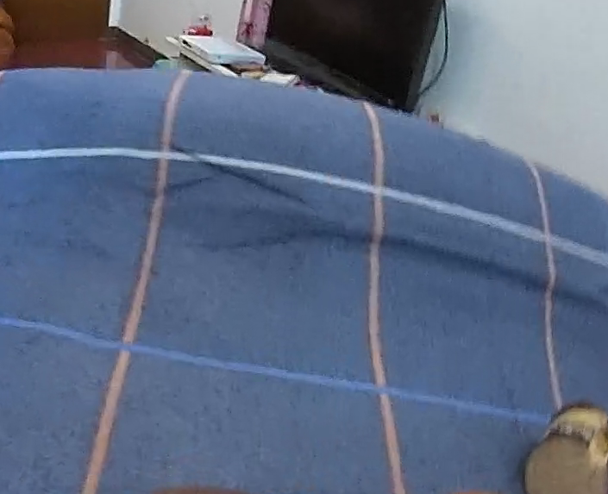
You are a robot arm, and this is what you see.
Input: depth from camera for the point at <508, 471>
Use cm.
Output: I'd say 17.0 cm.
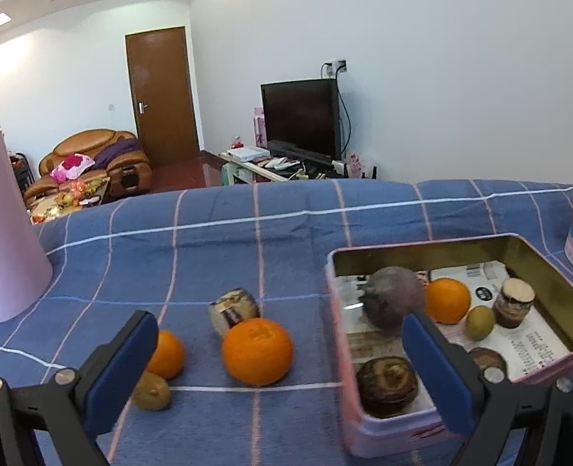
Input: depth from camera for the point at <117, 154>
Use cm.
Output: I'd say 290.2 cm.
